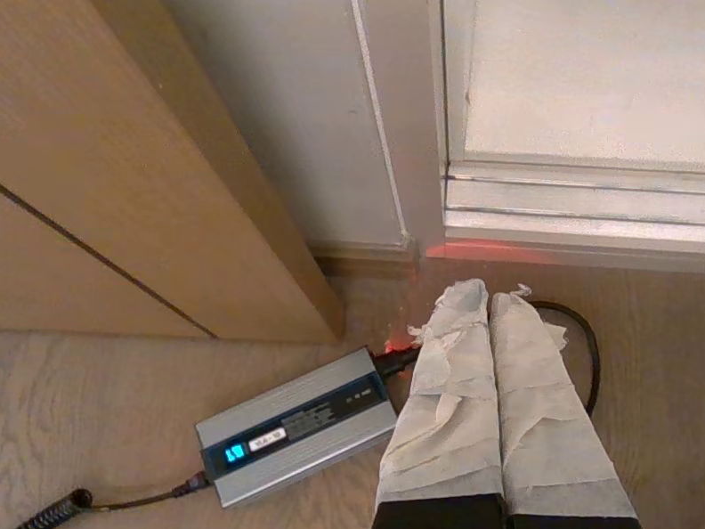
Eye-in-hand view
1. Am I right that the grey power box at [317, 419] is wider than 4.8 cm?
yep
